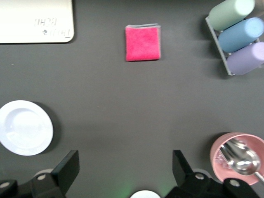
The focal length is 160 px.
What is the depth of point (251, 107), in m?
0.597
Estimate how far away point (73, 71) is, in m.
0.593
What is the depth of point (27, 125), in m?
0.628
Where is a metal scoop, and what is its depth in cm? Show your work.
Location: (239, 159)
Endpoints: (237, 172), (253, 150)
Apparent span = sqrt((253 - 237)^2 + (172 - 150)^2) = 27 px
True span ≈ 9.2 cm
Depth = focal length * true span / apparent span = 160 * 9.2 / 27 = 54.5 cm
